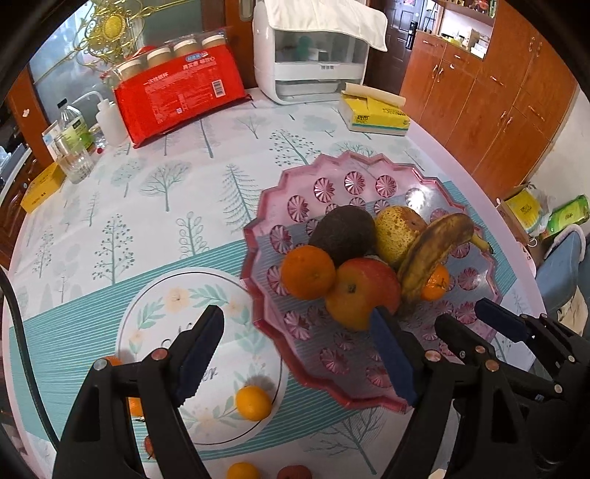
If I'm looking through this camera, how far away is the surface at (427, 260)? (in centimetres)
Approx. 17.8 centimeters.

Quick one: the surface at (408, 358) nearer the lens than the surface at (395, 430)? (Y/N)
Y.

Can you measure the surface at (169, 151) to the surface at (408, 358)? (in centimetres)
Approx. 46.7 centimeters.

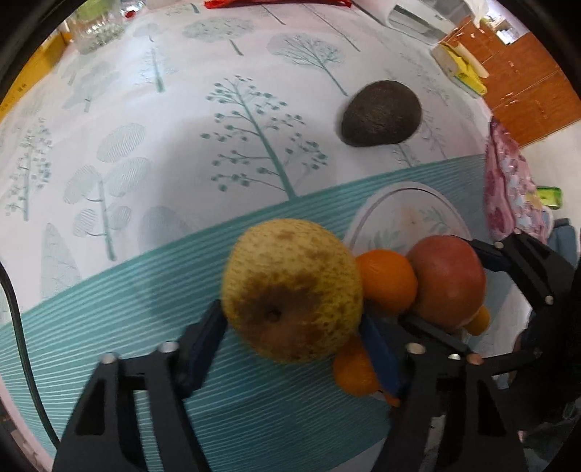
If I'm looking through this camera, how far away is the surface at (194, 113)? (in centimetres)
Approx. 13.7 centimeters.

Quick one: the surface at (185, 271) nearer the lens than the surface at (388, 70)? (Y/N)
Y.

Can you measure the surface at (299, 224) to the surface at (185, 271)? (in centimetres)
Approx. 7.7 centimeters.

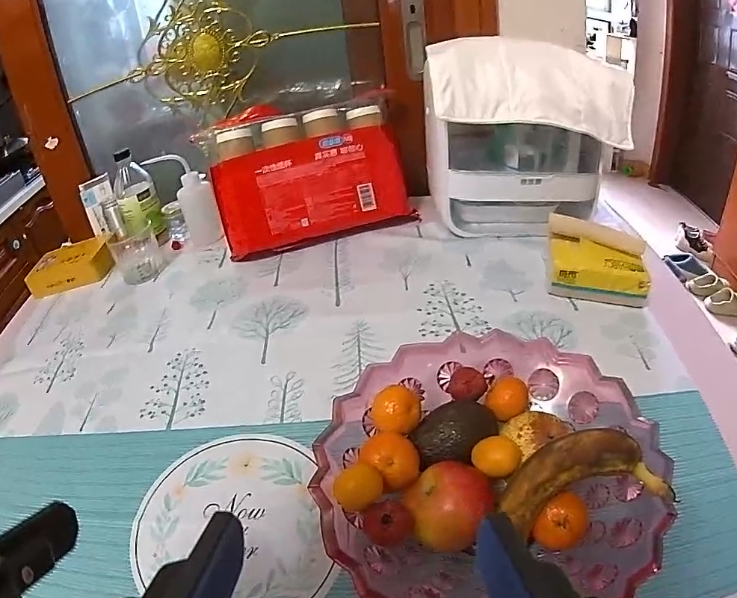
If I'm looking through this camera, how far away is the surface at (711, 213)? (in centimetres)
Approx. 235.6 centimeters.

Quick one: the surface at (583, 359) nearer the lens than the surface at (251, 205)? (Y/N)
Y.

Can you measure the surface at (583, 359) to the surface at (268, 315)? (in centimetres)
Approx. 37.9 centimeters.

